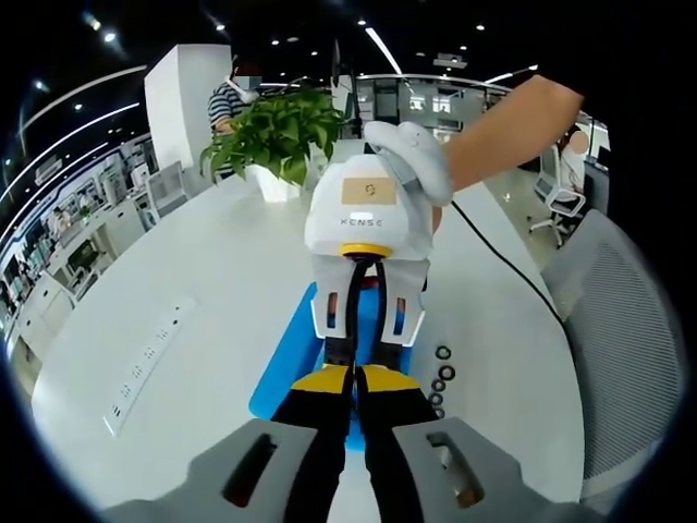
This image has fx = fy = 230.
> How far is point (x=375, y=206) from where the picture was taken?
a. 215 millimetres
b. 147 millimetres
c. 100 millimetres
c. 100 millimetres
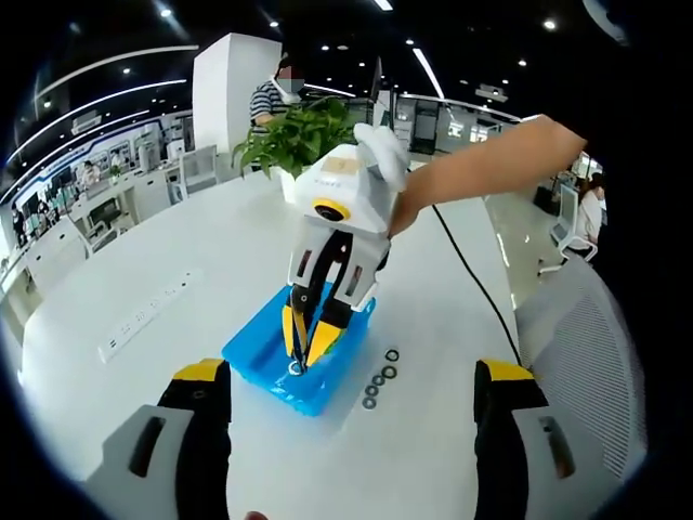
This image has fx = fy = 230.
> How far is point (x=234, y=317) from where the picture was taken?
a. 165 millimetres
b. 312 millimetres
b. 312 millimetres
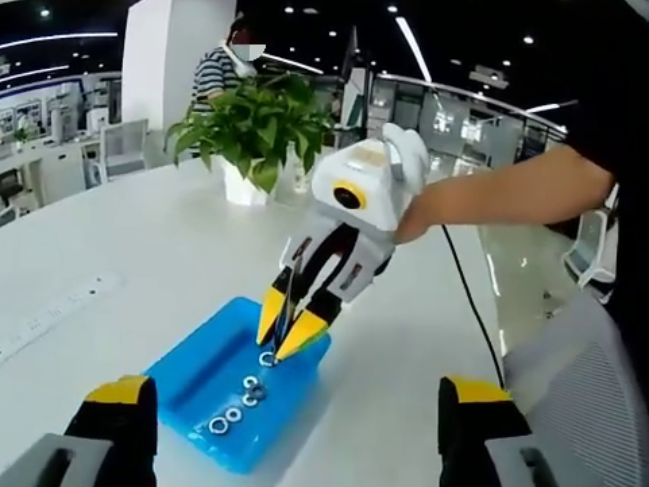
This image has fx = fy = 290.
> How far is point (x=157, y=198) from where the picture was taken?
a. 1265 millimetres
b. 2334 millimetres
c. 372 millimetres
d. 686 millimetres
d. 686 millimetres
